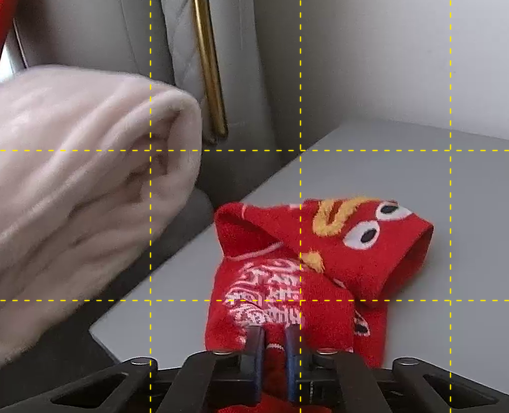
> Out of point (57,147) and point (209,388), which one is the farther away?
point (57,147)
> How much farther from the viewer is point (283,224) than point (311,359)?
11.4 centimetres
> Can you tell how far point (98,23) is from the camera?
33.0 centimetres
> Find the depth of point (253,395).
8.6 centimetres
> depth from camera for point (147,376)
7.9 centimetres
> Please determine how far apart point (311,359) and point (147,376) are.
4.5 centimetres
